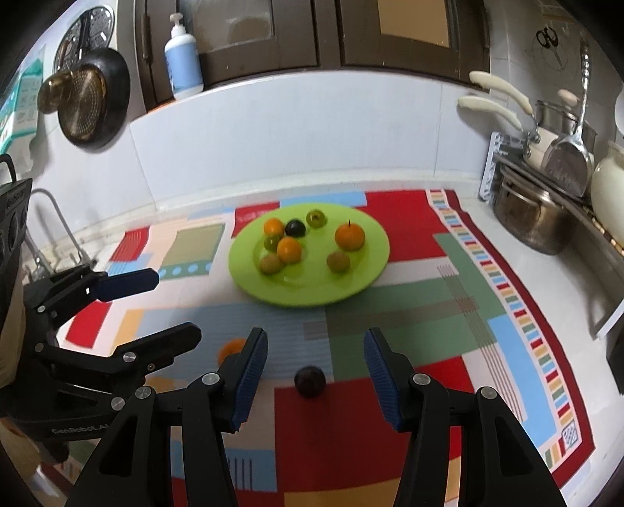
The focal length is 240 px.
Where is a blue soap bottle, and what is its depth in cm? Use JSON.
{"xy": [185, 85], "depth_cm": 28.0}
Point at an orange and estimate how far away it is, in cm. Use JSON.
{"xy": [289, 249], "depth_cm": 30.5}
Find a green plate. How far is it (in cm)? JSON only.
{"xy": [304, 284], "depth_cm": 29.0}
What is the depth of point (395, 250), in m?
0.332
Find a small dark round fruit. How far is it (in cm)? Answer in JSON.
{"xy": [311, 381], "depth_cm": 18.4}
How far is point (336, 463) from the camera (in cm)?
14.6
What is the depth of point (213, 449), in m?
0.046
